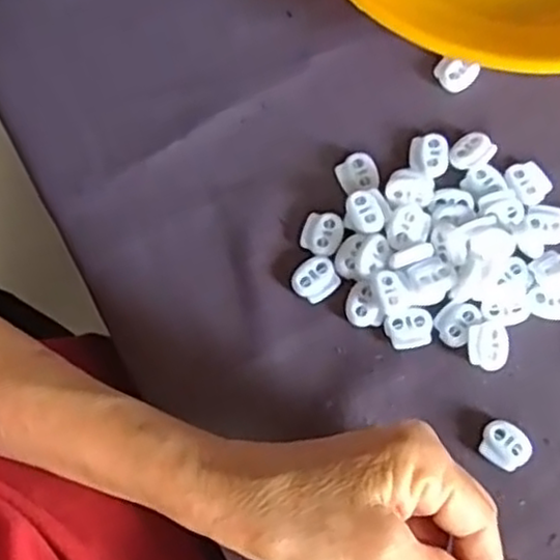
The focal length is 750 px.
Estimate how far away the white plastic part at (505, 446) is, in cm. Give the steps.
Edge pixels: (482, 428), (530, 459)
Actual span ≈ 2.6 cm
Span in the image = sqrt((530 - 482)^2 + (459 - 428)^2) = 57 px
Distance from the camera = focal length * actual span / span in the image = 750 * 2.6 / 57 = 34.2 cm
